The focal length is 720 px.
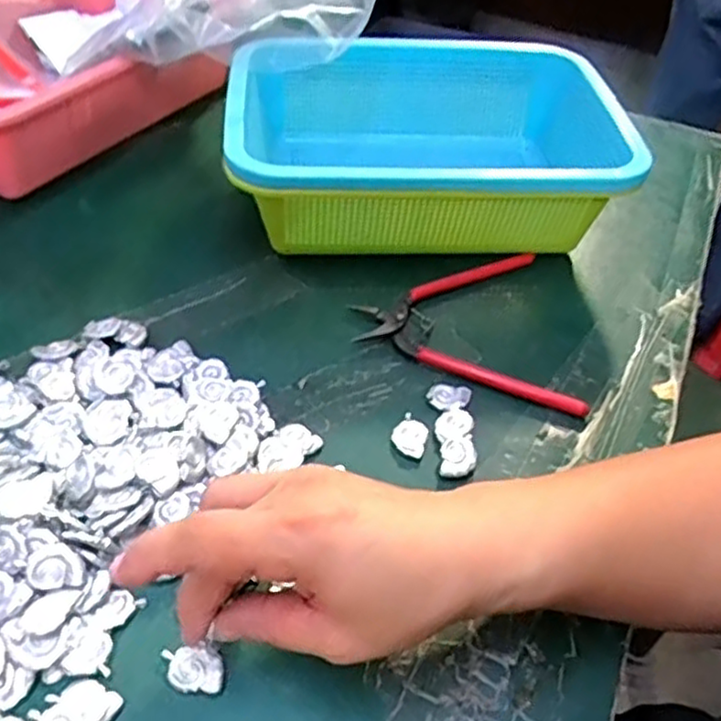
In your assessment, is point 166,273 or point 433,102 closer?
point 166,273

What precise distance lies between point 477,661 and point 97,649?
157mm

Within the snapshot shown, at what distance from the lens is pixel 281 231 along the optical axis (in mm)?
470

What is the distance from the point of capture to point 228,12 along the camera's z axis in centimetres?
50.6

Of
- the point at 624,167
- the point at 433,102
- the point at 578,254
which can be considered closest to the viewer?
the point at 624,167

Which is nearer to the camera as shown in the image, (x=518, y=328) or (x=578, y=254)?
(x=518, y=328)

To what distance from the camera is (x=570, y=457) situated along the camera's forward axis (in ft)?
1.264

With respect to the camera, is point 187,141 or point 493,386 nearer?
point 493,386

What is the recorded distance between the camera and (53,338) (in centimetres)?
42.5

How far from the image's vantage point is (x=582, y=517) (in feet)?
0.923

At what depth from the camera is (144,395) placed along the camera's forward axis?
1.274 feet

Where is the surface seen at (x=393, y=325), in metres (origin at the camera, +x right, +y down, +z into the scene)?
(0.020, -0.022, 0.439)

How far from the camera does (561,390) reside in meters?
0.424

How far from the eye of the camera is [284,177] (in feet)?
1.374

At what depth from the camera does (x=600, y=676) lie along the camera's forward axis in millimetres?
305

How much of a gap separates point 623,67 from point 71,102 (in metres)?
1.903

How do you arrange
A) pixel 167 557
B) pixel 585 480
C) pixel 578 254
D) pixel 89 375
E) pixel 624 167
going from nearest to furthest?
pixel 167 557 → pixel 585 480 → pixel 89 375 → pixel 624 167 → pixel 578 254

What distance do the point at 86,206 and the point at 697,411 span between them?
1.330 meters

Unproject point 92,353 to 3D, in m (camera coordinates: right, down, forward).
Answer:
(-0.153, -0.004, 0.411)

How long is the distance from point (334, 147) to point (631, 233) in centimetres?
23.9

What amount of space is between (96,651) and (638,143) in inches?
16.66

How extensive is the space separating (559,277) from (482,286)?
0.196ft

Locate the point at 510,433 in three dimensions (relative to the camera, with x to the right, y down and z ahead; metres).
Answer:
(0.082, 0.040, 0.393)
